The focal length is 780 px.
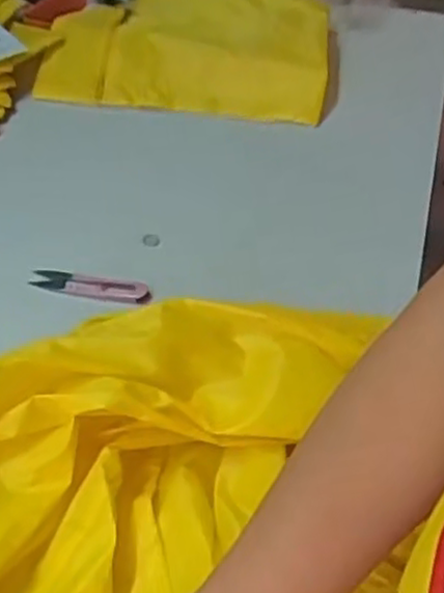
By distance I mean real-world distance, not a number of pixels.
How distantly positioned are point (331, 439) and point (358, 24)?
84.4 centimetres

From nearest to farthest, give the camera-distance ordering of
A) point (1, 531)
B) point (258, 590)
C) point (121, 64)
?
point (258, 590) < point (1, 531) < point (121, 64)

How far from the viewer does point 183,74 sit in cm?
87.9

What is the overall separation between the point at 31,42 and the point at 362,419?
2.332 ft

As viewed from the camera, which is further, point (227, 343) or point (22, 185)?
point (22, 185)

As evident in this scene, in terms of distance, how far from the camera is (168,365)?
0.486 m

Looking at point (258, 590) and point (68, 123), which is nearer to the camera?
point (258, 590)

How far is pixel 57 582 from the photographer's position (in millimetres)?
448

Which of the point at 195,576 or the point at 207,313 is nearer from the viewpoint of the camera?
the point at 195,576

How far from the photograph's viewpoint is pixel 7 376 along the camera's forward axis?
0.466m

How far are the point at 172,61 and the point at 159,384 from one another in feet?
1.698

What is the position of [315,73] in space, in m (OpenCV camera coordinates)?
(0.107, -0.253, 0.879)

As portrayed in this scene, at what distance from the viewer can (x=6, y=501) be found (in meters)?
0.468

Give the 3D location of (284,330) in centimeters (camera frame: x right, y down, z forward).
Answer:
(4.1, 2.2, 50.2)

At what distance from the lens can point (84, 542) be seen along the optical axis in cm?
45.3

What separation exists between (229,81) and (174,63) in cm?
7.3

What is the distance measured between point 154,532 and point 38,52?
628 millimetres

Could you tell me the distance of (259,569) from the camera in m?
0.369

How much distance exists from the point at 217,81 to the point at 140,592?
583 mm

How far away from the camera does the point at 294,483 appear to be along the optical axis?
381 mm

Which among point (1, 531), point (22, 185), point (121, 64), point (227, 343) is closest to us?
point (1, 531)

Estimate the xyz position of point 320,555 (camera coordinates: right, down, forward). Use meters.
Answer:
(0.046, 0.122, 0.367)

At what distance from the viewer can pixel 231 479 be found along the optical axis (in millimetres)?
482
